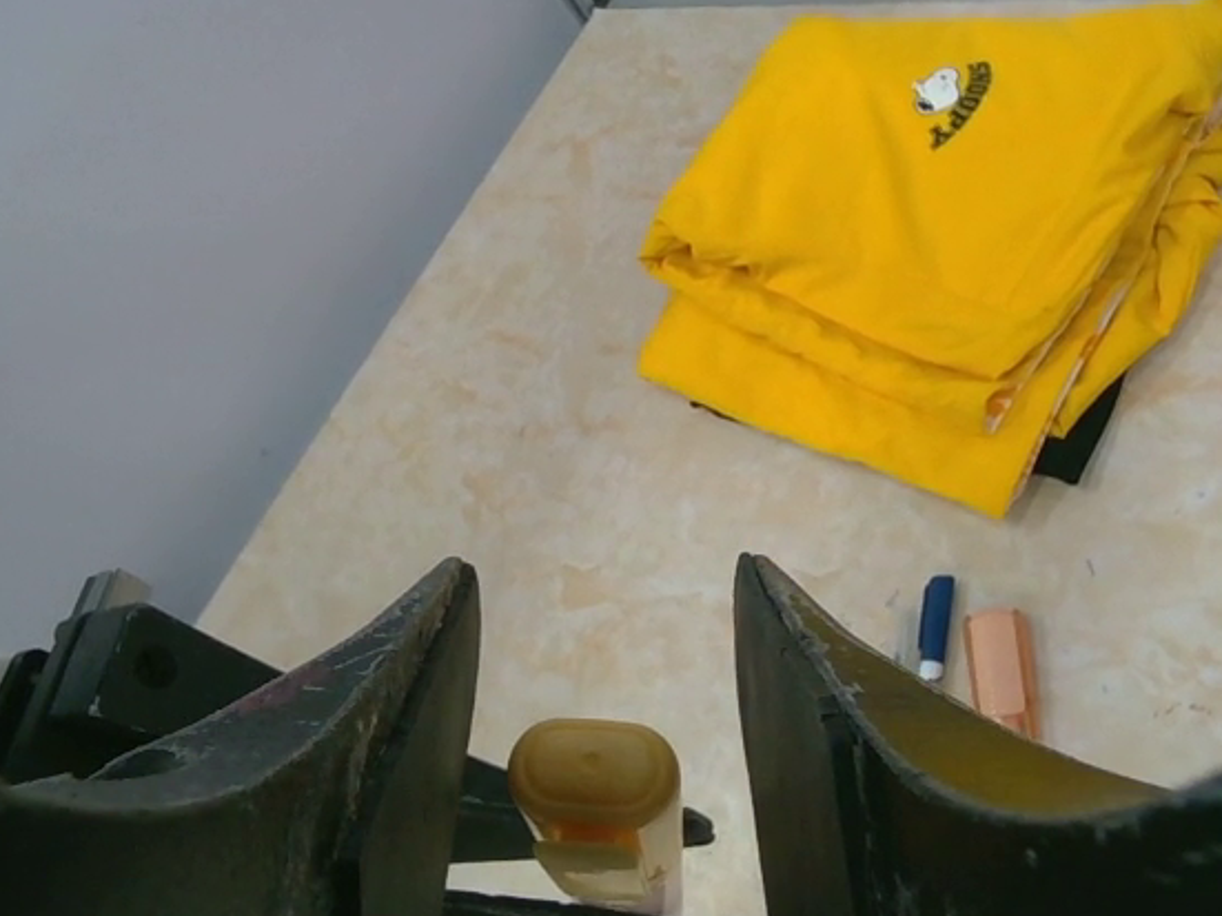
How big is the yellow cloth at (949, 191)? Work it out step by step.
Actual size ≈ 27.5 cm
Edge pixels: (732, 110), (1193, 283)
Size in the image = √((1193 - 732)² + (283 - 110)²) = 492 px
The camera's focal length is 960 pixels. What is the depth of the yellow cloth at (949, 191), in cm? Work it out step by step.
Distance = focal length · actual size / size in the image = 960 · 27.5 / 492 = 53.7 cm
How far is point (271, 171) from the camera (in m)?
0.753
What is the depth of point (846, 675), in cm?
9.6
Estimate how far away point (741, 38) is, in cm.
73.5
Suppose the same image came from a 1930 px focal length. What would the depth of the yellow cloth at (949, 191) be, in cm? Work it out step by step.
Distance = focal length · actual size / size in the image = 1930 · 27.5 / 492 = 107.9 cm
